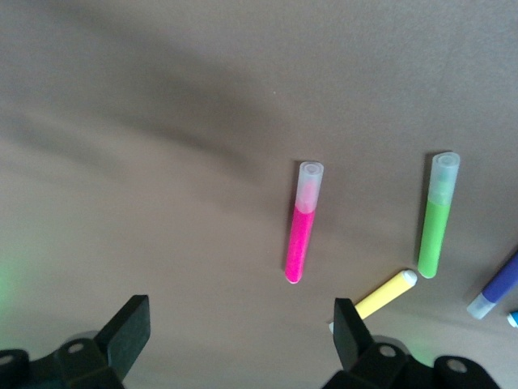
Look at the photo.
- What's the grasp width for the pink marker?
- Around 1.5 cm, I'd say.
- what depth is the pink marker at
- About 20.3 cm.
